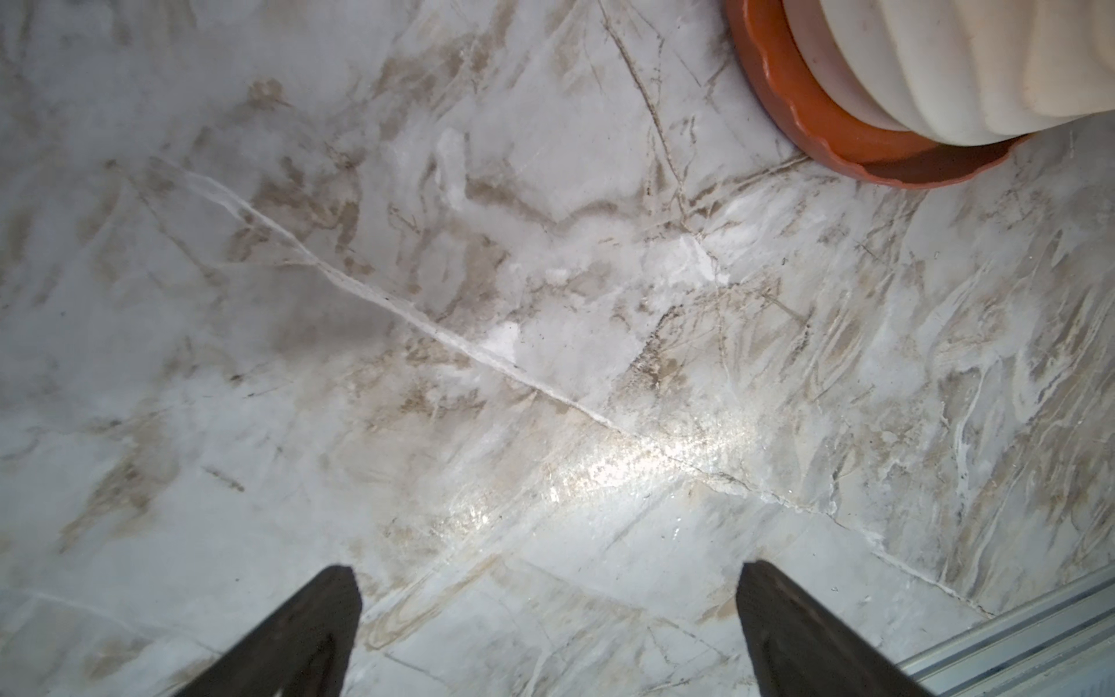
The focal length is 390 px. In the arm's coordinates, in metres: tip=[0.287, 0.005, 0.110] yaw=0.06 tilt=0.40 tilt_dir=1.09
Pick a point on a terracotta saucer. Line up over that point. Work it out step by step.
Terracotta saucer: pixel (892, 158)
Where the gripper would land: (507, 444)
Offset right in the image ≈ 0.193 m
Offset up in the image ≈ 0.133 m
Image right, in the arm's axes = (cos(yaw), sin(yaw)) = (cos(0.06), sin(0.06)) = (0.998, 0.060)
Image up, in the arm's axes = (-sin(yaw), cos(yaw)) = (-0.060, 0.998)
Move = offset right · image right + offset up · image up = 0.193 · (0.998, 0.060) + 0.133 · (-0.060, 0.998) = (0.185, 0.144) m
Goal = tip + move = (0.287, 0.005) + (0.185, 0.144) = (0.472, 0.149) m
Distance to move = √(0.185² + 0.144²) = 0.234 m
Already lined up (within 0.02 m)? 0.234 ≥ 0.02, so no
